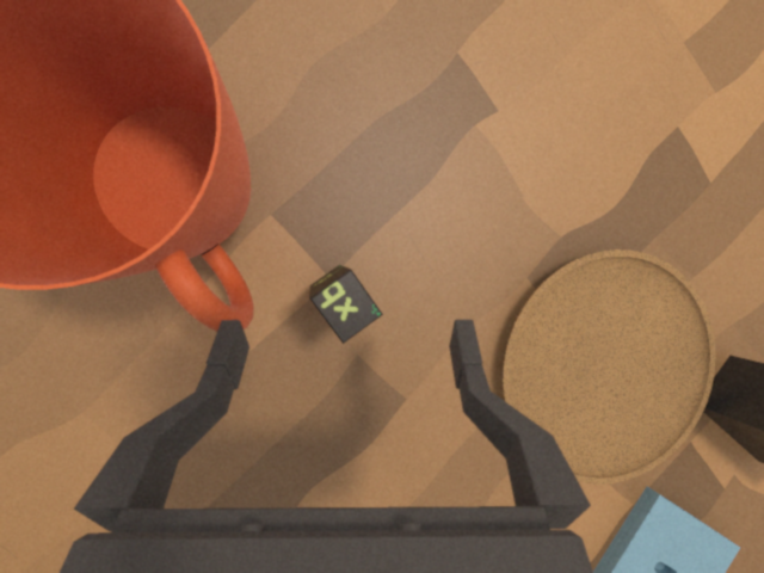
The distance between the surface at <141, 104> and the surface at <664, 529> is 41.1 centimeters.
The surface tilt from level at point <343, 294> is 0°.
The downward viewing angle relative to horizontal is 79°.
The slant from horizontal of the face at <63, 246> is 85°.
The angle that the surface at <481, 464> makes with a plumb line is 90°.
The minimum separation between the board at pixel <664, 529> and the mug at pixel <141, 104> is 29.0 centimeters.
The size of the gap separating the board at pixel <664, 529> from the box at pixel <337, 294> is 24.2 centimeters.
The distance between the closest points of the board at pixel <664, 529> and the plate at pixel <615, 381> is 2.2 centimeters.
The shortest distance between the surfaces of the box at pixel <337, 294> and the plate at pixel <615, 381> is 9.1 centimeters.
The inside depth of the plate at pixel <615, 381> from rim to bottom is 0.9 centimeters.
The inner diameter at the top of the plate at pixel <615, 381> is 14.4 centimeters.
